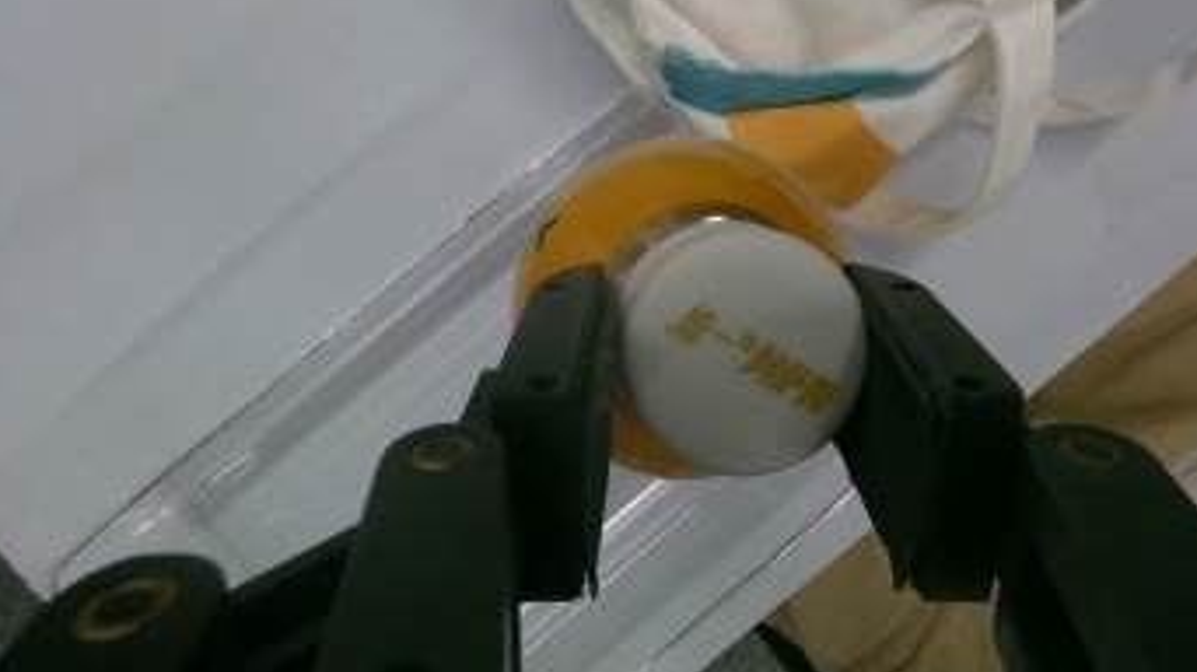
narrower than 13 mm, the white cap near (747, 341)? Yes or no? no
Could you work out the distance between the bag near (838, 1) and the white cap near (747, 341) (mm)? 274 mm
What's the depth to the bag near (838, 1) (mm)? 324 mm
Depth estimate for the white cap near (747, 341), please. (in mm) 91 mm
